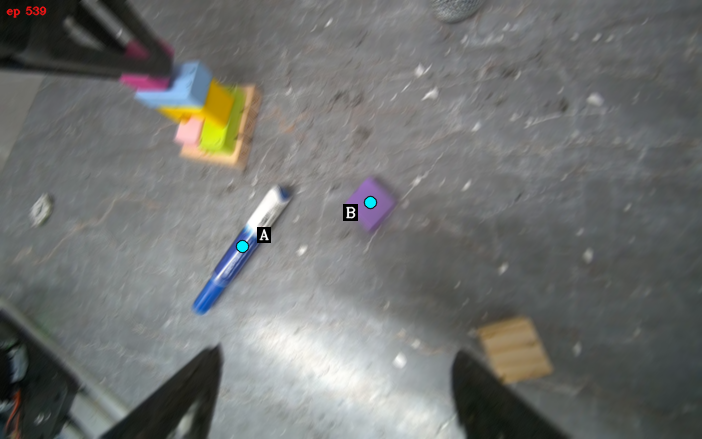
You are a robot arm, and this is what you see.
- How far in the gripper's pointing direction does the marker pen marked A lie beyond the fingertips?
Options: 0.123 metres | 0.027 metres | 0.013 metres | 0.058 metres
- 0.123 metres
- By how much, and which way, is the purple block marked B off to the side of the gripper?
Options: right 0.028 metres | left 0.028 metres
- right 0.028 metres
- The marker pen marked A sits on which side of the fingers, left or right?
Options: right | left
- left
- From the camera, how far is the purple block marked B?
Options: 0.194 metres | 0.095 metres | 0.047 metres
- 0.194 metres
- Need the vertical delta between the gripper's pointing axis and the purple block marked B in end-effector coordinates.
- Up 0.012 metres
